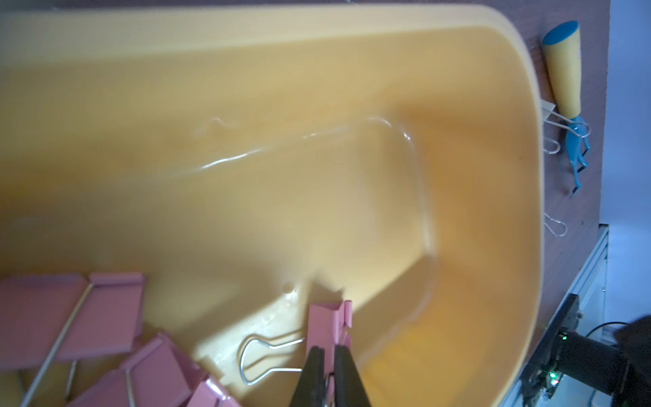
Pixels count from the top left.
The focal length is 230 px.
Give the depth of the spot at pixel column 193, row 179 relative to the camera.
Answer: 3.6 inches
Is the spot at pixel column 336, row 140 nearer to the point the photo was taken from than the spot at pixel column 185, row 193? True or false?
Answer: false
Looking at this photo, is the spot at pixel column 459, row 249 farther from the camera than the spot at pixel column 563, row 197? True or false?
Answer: false
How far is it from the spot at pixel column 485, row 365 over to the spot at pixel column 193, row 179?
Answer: 7.0 inches
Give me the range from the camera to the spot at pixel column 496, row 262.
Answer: 5.7 inches
